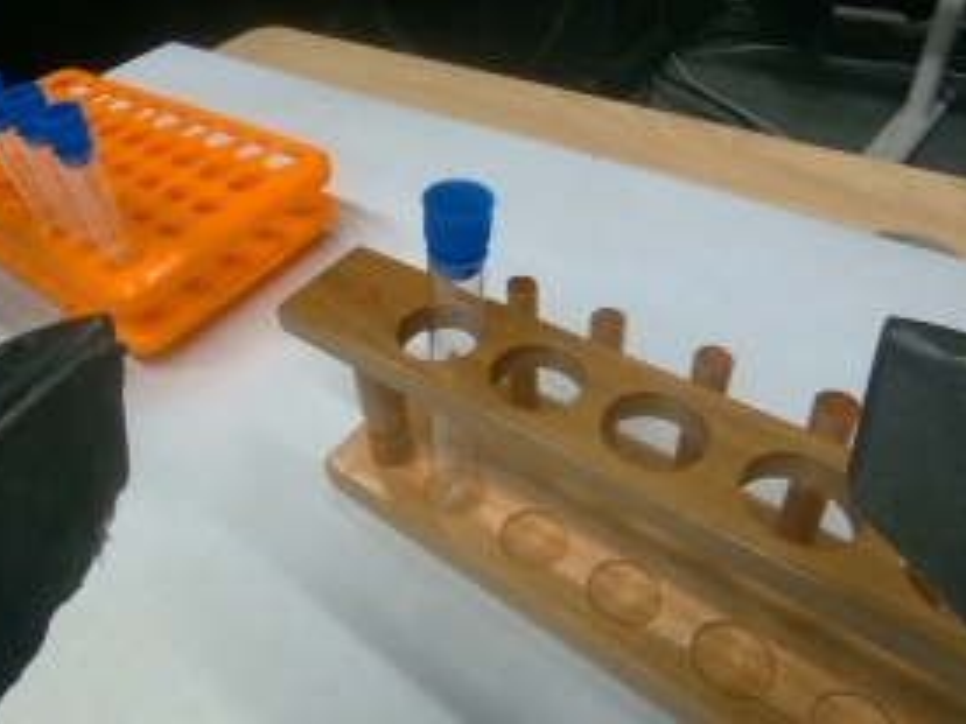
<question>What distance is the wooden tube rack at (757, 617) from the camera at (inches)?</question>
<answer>7.9</answer>
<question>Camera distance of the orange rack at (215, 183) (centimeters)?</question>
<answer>34.9</answer>
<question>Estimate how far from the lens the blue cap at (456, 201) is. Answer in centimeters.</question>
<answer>17.2</answer>
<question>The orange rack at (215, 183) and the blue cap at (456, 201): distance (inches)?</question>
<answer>8.1</answer>
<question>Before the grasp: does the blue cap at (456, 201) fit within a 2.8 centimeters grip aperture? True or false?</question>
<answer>True</answer>
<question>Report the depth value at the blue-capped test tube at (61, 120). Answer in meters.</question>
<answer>0.259</answer>
